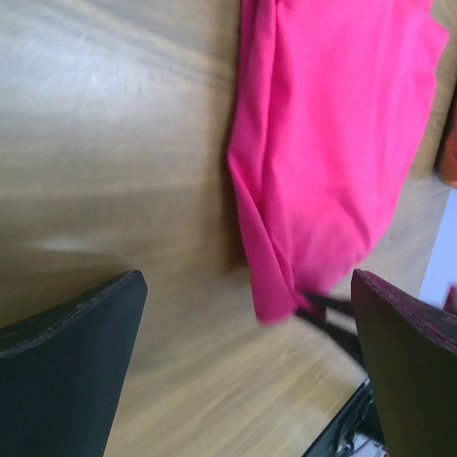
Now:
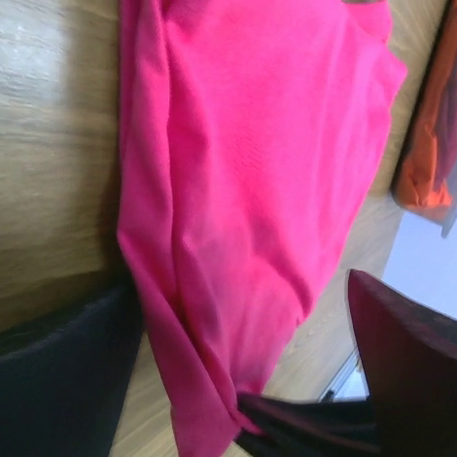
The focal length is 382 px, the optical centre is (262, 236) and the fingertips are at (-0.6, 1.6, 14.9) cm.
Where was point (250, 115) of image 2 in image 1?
[324, 73]
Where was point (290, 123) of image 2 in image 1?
[350, 80]
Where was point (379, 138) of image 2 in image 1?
[426, 98]
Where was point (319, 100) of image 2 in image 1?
[375, 62]
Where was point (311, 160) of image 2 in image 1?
[366, 115]
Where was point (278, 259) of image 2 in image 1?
[341, 197]
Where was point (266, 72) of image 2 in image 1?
[336, 39]
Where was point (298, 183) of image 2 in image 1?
[356, 133]
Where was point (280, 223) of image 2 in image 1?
[345, 164]
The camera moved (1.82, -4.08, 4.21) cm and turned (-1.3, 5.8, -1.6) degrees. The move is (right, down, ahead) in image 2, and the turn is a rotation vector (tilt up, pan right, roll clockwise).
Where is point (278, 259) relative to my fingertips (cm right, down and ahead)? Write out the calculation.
In image 1: (341, 197)
Lens distortion: small
Without the rotation = (341, 197) rotated by (1.3, -5.8, 1.6) degrees = (303, 191)
Shift in y = 191 − 259 = -68 px
Pixels from centre = 191 − 236 = -45 px
Depth = (focal length × move down − pixels from centre × move ahead) / shift = (382 × (-4.08) − (-45) × 4.21) / (-68) = (-1558.56 − (-189.45)) / (-68) = -1369.11 / (-68) = 20.1 cm
Right of the camera = (x − centre x) × depth / focal length = (278 − 262) × 20.1 / 382 = 0.8 cm
Down from the camera = (y − centre y) × depth / focal length = (259 − 236) × 20.1 / 382 = 1.2 cm
Offset = (right, down, depth) − fingertips = (0.8, 1.2, 20.1) − (-0.6, 1.6, 14.9) = (1.4, -0.4, 5.2) cm
Between the fingers? no
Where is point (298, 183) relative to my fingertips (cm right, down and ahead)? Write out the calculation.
In image 1: (356, 133)
Lens distortion: small
Without the rotation = (356, 133) rotated by (1.3, -5.8, 1.6) degrees = (319, 128)
Shift in y = 128 − 183 = -55 px
Pixels from centre = 128 − 236 = -108 px
Depth = (focal length × move down − pixels from centre × move ahead) / shift = (382 × (-4.08) − (-108) × 4.21) / (-55) = (-1558.56 − (-454.68)) / (-55) = -1103.88 / (-55) = 20.1 cm
Right of the camera = (x − centre x) × depth / focal length = (298 − 262) × 20.1 / 382 = 1.9 cm
Down from the camera = (y − centre y) × depth / focal length = (183 − 236) × 20.1 / 382 = -2.8 cm
Offset = (right, down, depth) − fingertips = (1.9, -2.8, 20.1) − (-0.6, 1.6, 14.9) = (2.5, -4.4, 5.2) cm
Between the fingers? no
